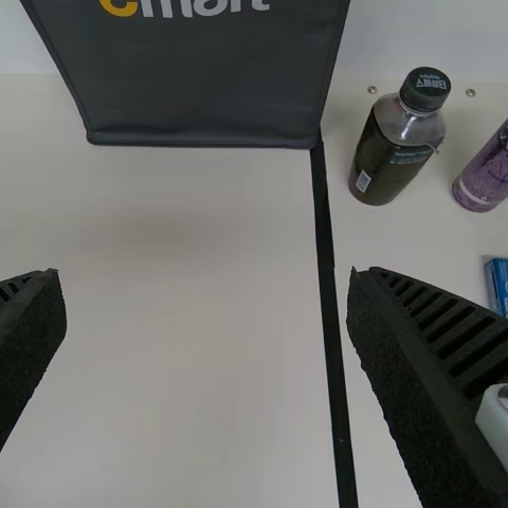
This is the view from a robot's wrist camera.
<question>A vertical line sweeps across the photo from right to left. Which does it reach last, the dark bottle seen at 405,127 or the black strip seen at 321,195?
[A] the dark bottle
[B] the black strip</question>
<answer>[B] the black strip</answer>
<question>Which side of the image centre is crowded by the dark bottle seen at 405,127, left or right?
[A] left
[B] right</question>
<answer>[B] right</answer>
